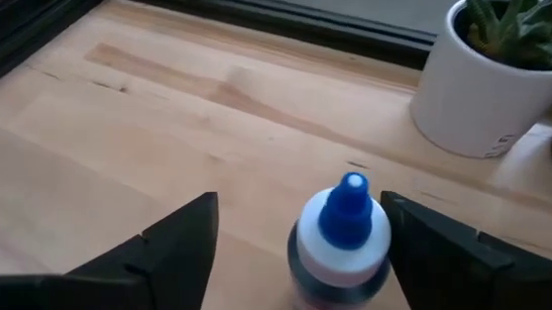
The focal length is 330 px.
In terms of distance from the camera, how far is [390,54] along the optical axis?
267mm

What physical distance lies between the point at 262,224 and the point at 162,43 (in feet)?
0.668

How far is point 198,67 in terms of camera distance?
281mm

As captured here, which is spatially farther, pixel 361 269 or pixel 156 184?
pixel 156 184

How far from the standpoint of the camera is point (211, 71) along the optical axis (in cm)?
27.7

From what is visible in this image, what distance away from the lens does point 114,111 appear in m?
0.256

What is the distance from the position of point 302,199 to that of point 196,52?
0.567 feet

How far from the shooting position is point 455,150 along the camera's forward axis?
0.217 m

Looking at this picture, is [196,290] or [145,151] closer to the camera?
[196,290]

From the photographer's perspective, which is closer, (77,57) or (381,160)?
(381,160)

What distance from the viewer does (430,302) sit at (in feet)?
0.260

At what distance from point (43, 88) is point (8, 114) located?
0.034 m

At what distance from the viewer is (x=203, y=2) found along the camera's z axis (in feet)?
1.021

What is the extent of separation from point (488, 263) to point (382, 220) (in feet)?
0.109

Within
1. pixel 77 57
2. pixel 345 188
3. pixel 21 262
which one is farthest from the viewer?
pixel 77 57

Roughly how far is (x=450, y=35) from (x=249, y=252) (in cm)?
16.4

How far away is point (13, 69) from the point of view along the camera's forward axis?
0.291 m

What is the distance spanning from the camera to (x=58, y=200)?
0.213 m

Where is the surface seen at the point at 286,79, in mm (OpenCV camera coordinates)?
(8, -62, 267)

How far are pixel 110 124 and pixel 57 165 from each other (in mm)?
46

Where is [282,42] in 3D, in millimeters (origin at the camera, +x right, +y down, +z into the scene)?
(5, -101, 293)

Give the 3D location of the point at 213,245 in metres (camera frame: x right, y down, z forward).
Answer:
(-0.019, 0.028, 0.100)

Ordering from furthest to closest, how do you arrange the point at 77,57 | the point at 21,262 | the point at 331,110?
the point at 77,57 → the point at 331,110 → the point at 21,262
